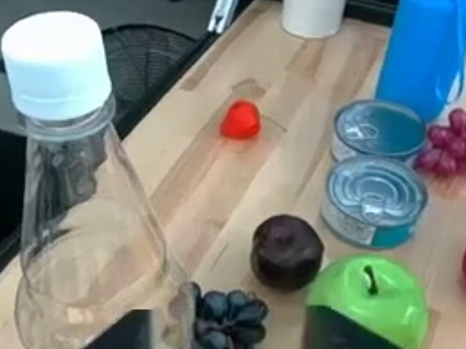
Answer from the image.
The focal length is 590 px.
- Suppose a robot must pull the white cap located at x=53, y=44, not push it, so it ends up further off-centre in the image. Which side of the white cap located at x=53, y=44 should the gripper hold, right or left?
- left
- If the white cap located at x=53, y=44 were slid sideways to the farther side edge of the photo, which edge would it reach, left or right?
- right
